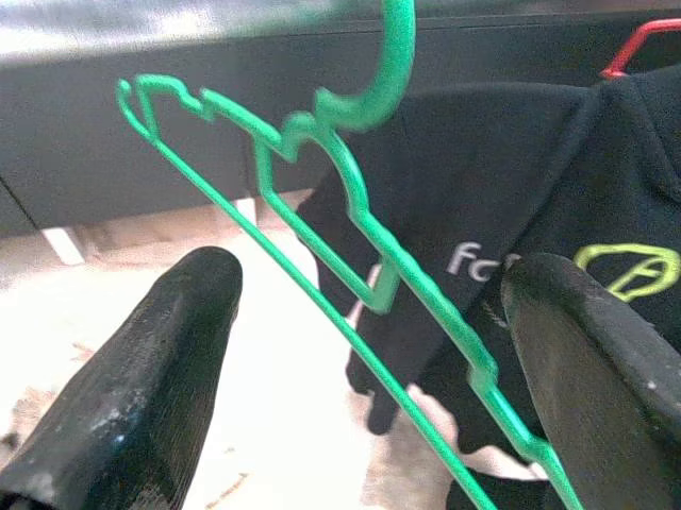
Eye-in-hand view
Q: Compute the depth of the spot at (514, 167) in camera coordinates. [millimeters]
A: I'd say 249 mm.
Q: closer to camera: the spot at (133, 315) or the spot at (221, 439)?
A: the spot at (133, 315)
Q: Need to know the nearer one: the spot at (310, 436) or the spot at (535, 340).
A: The spot at (535, 340), it seems.
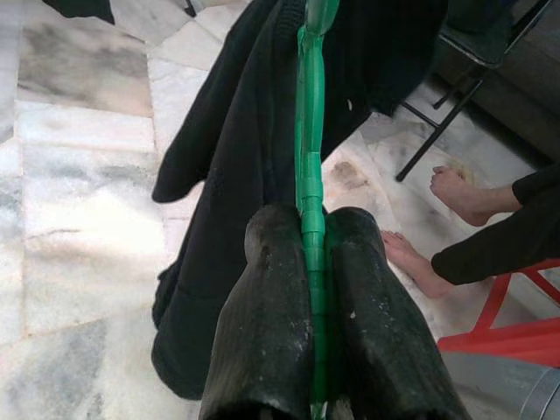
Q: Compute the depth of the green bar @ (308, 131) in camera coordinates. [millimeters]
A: I'd say 97 mm.
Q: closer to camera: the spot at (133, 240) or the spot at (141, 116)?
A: the spot at (133, 240)
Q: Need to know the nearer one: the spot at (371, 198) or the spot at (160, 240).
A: The spot at (160, 240), it seems.
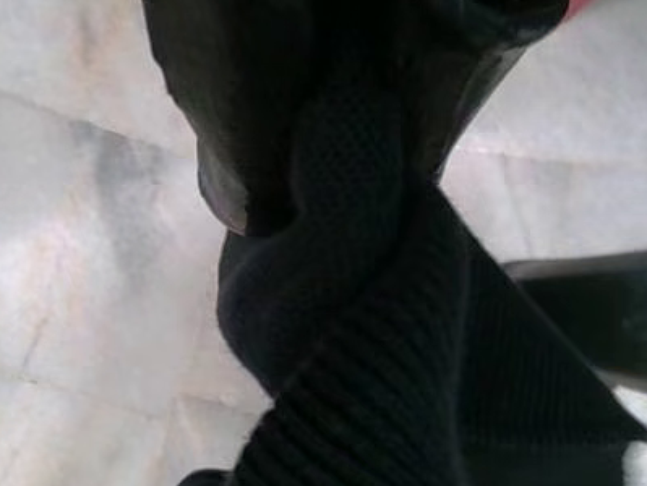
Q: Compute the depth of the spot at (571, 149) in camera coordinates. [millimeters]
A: I'd say 789 mm.
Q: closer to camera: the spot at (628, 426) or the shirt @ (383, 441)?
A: the shirt @ (383, 441)
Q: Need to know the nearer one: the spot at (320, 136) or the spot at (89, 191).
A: The spot at (320, 136), it seems.
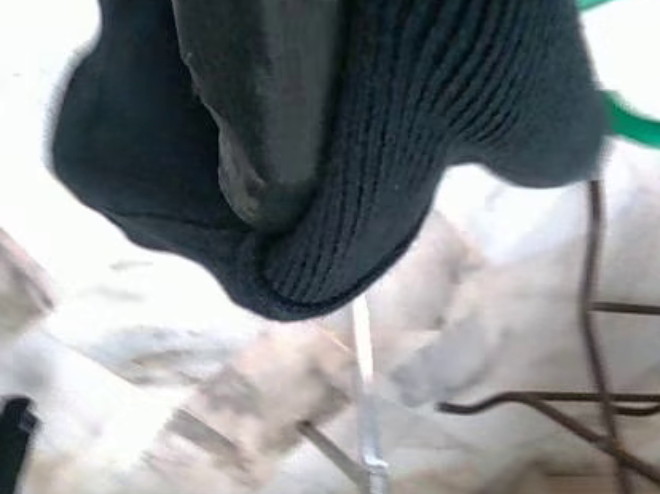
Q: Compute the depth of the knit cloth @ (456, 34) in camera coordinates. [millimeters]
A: I'd say 65 mm.
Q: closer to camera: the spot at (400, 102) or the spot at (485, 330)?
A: the spot at (400, 102)
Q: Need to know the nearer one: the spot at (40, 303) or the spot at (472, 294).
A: The spot at (40, 303), it seems.
